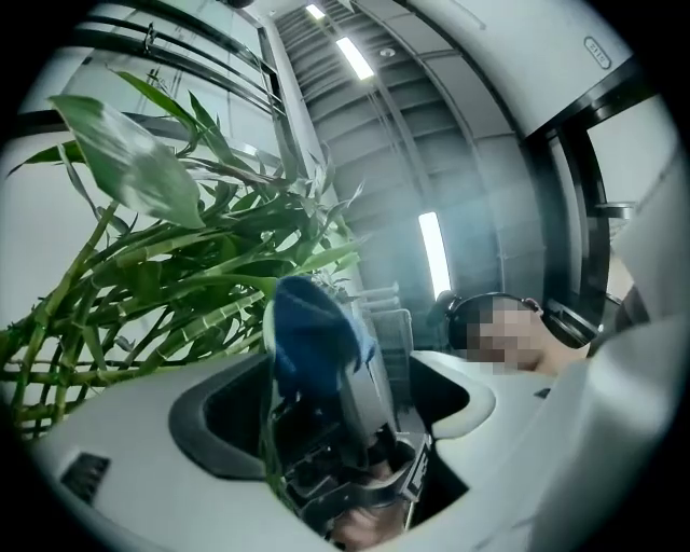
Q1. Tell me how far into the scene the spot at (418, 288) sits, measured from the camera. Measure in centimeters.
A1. ~211.4 centimeters

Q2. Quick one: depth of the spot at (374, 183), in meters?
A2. ~1.986 meters

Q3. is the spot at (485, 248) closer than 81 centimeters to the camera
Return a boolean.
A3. false

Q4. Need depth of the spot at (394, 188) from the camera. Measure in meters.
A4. ~1.913 meters

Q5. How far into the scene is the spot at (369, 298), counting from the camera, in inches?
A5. ~78.4 inches

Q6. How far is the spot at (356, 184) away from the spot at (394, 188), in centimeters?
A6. ~52.0 centimeters

